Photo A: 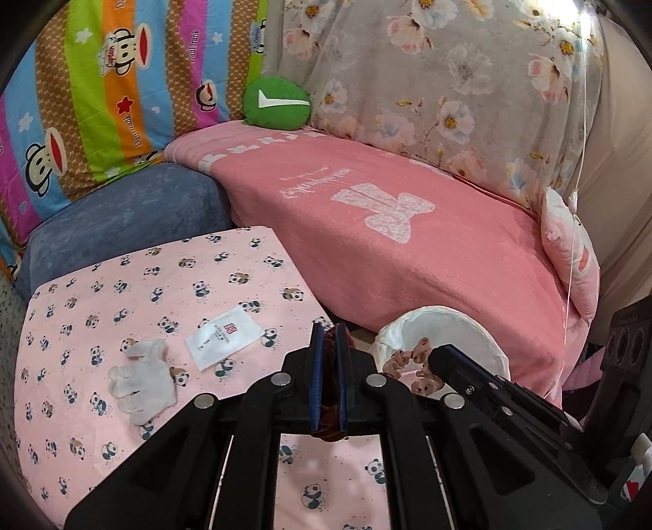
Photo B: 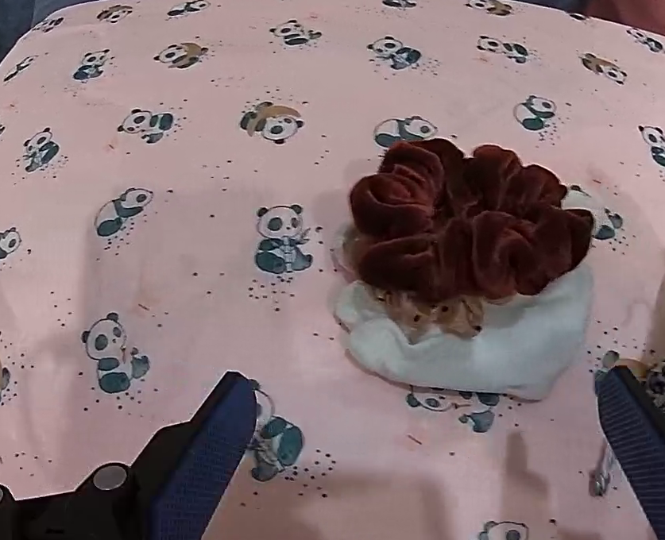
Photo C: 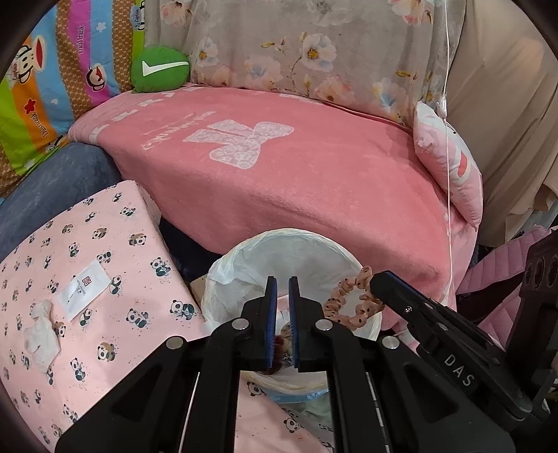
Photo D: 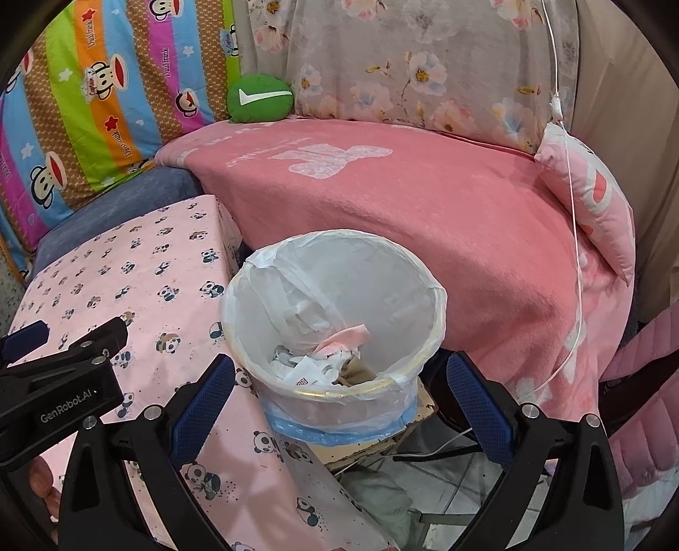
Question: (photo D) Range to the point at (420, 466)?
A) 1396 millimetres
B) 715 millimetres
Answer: B) 715 millimetres

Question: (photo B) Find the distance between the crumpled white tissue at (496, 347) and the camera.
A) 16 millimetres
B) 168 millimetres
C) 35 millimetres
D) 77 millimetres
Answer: B) 168 millimetres

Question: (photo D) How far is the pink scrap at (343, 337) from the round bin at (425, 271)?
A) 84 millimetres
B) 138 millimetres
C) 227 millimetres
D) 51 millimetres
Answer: C) 227 millimetres

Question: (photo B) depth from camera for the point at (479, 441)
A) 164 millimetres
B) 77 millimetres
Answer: A) 164 millimetres

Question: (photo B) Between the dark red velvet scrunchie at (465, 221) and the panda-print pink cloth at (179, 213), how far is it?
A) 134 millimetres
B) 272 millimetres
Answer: A) 134 millimetres

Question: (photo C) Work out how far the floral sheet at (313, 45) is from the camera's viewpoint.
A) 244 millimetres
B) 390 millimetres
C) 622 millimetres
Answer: C) 622 millimetres

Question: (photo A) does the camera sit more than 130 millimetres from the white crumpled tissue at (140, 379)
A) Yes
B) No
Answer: A) Yes

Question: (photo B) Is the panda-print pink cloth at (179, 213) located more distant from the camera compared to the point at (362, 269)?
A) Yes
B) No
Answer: A) Yes

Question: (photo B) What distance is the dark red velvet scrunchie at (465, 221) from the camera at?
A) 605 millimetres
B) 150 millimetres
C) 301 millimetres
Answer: B) 150 millimetres

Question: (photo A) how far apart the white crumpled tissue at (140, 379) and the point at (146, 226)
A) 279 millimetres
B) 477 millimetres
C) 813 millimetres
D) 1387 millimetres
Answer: B) 477 millimetres

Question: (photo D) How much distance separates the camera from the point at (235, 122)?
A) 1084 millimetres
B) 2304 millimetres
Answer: A) 1084 millimetres

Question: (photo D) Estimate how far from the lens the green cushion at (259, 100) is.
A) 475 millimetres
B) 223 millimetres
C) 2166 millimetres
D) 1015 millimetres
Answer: D) 1015 millimetres

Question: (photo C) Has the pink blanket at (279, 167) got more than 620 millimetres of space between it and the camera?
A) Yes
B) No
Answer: B) No

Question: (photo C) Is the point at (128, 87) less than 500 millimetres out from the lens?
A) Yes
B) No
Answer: B) No

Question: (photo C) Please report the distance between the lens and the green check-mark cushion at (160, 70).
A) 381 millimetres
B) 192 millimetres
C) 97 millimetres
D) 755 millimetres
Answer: D) 755 millimetres

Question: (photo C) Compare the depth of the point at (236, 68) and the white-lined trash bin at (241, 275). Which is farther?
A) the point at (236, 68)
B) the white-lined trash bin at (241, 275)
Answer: A) the point at (236, 68)

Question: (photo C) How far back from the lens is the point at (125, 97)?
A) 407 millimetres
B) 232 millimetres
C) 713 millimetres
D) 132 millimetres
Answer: C) 713 millimetres

